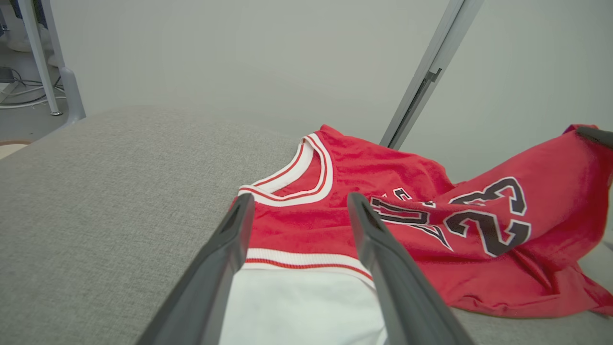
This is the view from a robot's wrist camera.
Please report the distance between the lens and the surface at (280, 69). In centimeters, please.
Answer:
About 61.2cm
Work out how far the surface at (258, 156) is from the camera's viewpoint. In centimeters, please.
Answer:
About 30.3cm
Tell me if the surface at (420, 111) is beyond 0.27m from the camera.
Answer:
Yes
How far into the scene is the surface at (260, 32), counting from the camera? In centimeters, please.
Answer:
About 56.6cm
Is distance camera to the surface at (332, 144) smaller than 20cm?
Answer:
No
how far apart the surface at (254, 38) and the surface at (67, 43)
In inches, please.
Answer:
About 20.5in
